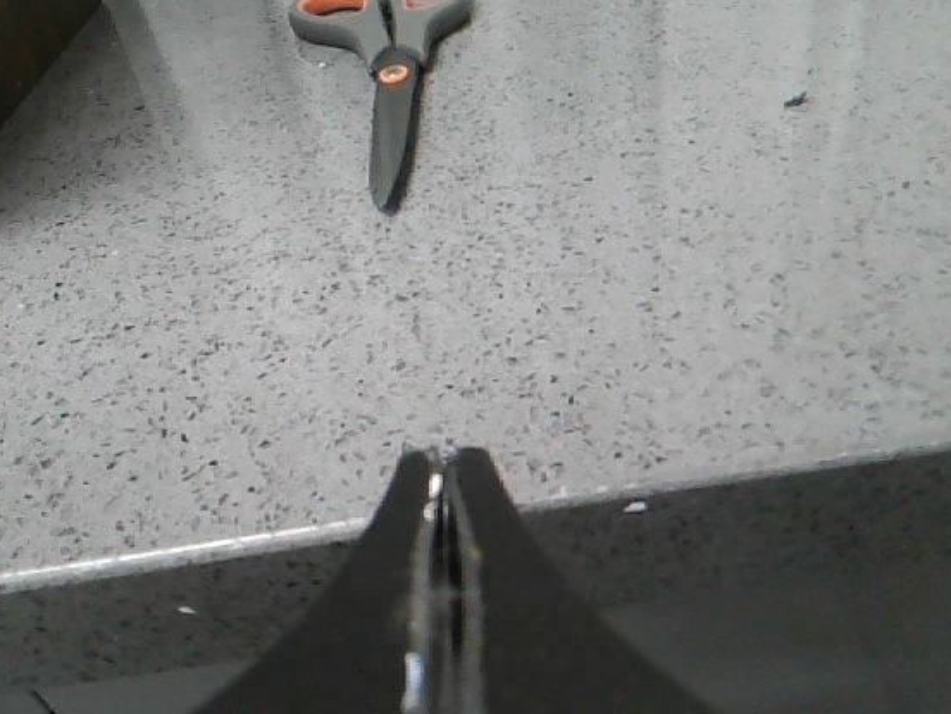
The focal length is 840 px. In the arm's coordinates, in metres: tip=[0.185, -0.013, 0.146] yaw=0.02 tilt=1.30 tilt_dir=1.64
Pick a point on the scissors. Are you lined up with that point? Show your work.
Scissors: pixel (386, 40)
Where the gripper would land if lowered straight down: (489, 669)
Error right in the picture: about -0.022 m
Error up in the picture: about 0.257 m
Picture right, in the arm's axes = (cos(yaw), sin(yaw)) = (cos(0.02), sin(0.02)) = (1.000, 0.020)
Picture up, in the arm's axes = (-sin(yaw), cos(yaw)) = (-0.020, 1.000)
Move = error right * picture right + error up * picture up = -0.022 * (1.000, 0.020) + 0.257 * (-0.020, 1.000) = (-0.027, 0.257) m
Target = tip + move = (0.185, -0.013) + (-0.027, 0.257) = (0.158, 0.244) m
Distance to move = sqrt((-0.027)^2 + 0.257^2) = 0.258 m
Lined up (within 0.02 m)? 0.258 >= 0.02, so no
